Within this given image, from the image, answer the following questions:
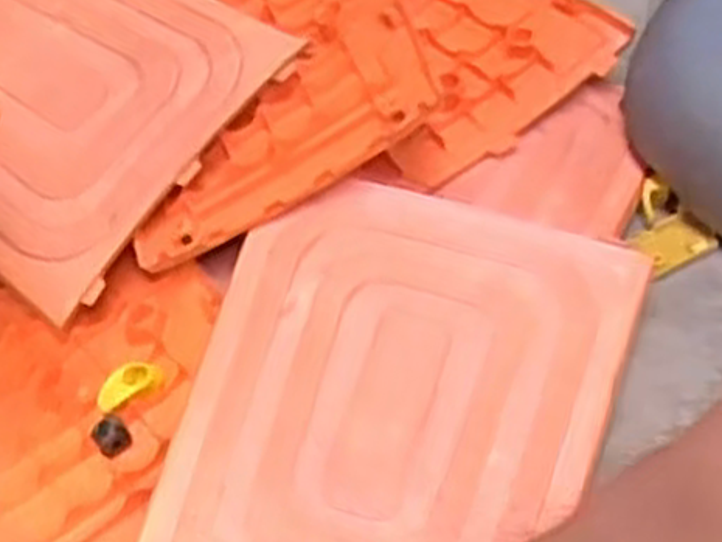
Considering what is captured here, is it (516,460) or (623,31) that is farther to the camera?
(623,31)

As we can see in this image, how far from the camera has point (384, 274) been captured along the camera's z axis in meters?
0.797

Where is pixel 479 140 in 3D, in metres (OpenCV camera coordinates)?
(0.088, -0.097, 0.907)

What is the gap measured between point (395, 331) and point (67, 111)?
0.986 ft

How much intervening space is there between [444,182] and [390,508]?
27.2 cm

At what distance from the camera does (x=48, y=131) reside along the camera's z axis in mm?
884

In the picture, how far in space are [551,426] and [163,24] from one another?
41.2 cm

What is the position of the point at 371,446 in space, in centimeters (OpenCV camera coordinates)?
(0.7, 10.6, 73.5)

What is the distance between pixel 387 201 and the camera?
2.717ft

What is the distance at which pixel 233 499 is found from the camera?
2.324 ft

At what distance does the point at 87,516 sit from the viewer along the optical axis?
29.71 inches

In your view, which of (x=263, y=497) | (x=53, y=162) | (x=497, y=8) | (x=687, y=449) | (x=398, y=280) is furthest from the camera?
(x=497, y=8)

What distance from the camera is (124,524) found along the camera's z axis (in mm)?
748

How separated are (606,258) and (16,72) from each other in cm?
45.0

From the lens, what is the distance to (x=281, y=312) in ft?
2.562

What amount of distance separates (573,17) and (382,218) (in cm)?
25.1

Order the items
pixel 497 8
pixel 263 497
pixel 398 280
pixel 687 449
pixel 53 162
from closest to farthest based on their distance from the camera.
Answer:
1. pixel 687 449
2. pixel 263 497
3. pixel 398 280
4. pixel 53 162
5. pixel 497 8

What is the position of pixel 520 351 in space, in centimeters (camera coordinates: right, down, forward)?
(10.2, 5.2, 77.6)

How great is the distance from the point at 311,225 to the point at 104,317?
6.19 inches

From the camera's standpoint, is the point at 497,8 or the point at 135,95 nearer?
the point at 135,95

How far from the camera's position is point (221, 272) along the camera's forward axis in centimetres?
85.7

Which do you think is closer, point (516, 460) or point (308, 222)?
point (516, 460)

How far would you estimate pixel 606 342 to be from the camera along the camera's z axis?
77.8 cm
